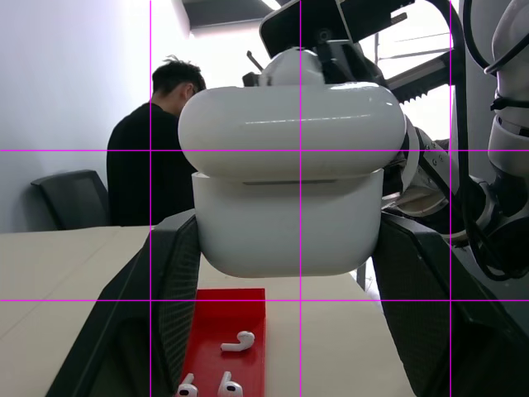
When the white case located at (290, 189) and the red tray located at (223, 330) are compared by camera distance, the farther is the red tray.
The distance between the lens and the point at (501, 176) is 29.4 centimeters.
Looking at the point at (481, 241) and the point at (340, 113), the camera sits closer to the point at (340, 113).
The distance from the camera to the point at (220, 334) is 32.8 centimeters.
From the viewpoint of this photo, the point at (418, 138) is 20.8 centimeters away.
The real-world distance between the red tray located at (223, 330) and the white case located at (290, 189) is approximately 29.2 centimeters.
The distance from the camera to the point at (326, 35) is 17.5 centimeters.
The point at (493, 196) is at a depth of 29.4 centimeters.
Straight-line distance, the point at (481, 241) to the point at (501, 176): 6.5 centimeters.
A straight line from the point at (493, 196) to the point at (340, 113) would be 29.6 centimeters long.
